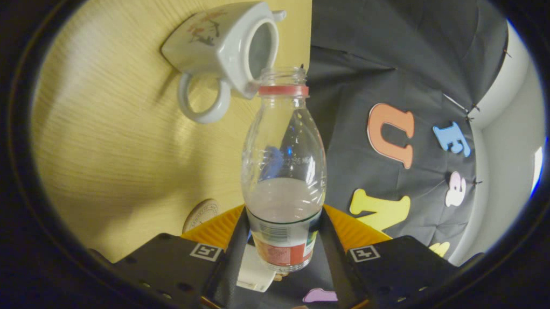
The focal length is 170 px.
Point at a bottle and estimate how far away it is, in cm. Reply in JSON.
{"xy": [284, 159], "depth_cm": 9.6}
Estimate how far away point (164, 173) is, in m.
0.12
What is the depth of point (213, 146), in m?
0.20
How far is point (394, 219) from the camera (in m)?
0.57
